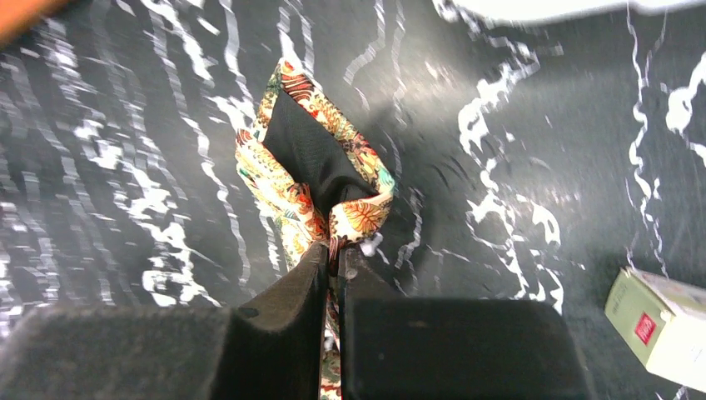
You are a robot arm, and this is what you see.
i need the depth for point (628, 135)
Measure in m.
Along the camera's viewing axis, point (628, 135) is 0.200 m out.
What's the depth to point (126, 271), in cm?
Looking through the camera, point (126, 271) is about 31.8 cm away.
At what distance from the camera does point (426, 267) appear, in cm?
From the viewpoint of this photo, point (426, 267) is 24.8 cm away.
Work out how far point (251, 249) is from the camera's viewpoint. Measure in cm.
In camera coordinates, point (251, 249) has a depth of 27.9 cm.
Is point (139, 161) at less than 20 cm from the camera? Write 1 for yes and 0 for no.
0
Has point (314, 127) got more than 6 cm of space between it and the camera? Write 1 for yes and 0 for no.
1
